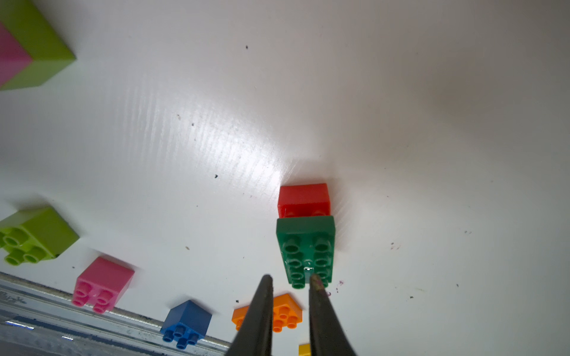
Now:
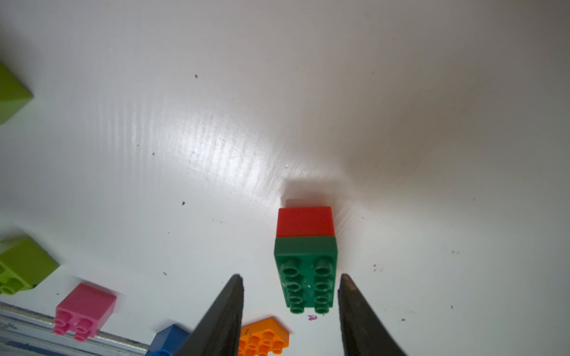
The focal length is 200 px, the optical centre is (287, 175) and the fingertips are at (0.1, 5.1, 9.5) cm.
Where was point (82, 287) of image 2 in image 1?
[100, 261]
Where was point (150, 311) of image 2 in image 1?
[166, 285]
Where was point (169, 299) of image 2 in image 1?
[187, 274]
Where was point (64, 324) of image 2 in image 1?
[85, 296]
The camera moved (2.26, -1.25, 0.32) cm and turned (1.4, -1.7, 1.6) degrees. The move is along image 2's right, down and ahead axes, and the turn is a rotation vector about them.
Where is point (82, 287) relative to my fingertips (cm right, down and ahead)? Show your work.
In image 1: (100, 261)
Lens distortion: small
Without the rotation = (100, 261) rotated by (-1.4, 1.7, -1.6) degrees = (111, 270)
Disparity in x = 111 - 82 = 29 px
Pixels from centre = 111 - 287 = -176 px
Depth = (focal length * move right - pixels from centre * move ahead) / disparity = (200 * 2.26 - (-176) * 0.32) / 29 = (452 - (-56.32)) / 29 = 508.32 / 29 = 17.5 cm
Right of the camera: about -18.1 cm
Down from the camera: about 9.2 cm
Offset = (right, down, depth) - fingertips = (-18.1, 9.2, 17.5) - (0.1, 5.1, 9.5) = (-18.2, 4.1, 8.0) cm
Is that point where the fingertips would close? no
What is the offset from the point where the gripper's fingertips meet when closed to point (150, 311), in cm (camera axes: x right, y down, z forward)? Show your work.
In image 1: (166, 285)
Lens distortion: small
Without the rotation = (166, 285) rotated by (-1.4, 1.7, -1.6) degrees = (176, 293)
Disparity in x = 176 - 150 = 26 px
Pixels from centre = 176 - 287 = -111 px
Depth = (focal length * move right - pixels from centre * move ahead) / disparity = (200 * 2.26 - (-111) * 0.32) / 26 = (452 - (-35.52)) / 26 = 487.52 / 26 = 18.8 cm
Right of the camera: about -13.0 cm
Down from the camera: about 11.9 cm
Offset = (right, down, depth) - fingertips = (-13.0, 11.9, 18.8) - (0.1, 5.1, 9.5) = (-13.1, 6.8, 9.3) cm
Is that point where the fingertips would close? no
